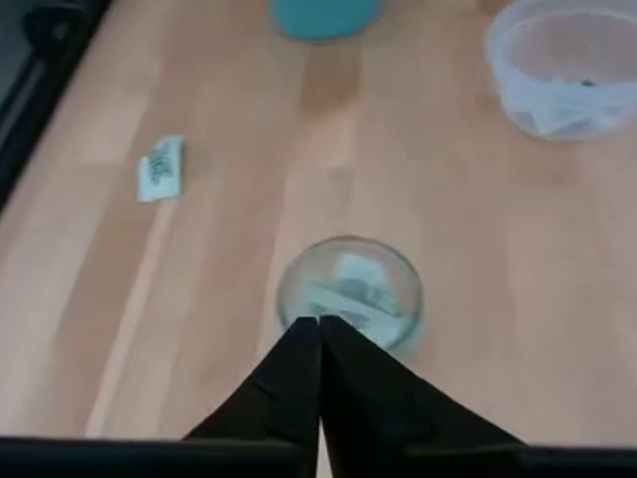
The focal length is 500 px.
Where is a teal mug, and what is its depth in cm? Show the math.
Position in the image: (326, 0)
Opposite edges: (270, 5), (380, 5)
Size in the image = 380 − 270 = 110 px
Actual size ≈ 9.4 cm
Depth = focal length × actual size ÷ size in the image = 500 × 9.4 ÷ 110 = 42.7 cm
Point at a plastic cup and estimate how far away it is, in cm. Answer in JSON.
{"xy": [595, 41], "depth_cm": 32.9}
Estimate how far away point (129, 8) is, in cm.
55.4
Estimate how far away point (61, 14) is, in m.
0.525
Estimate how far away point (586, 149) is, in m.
0.315
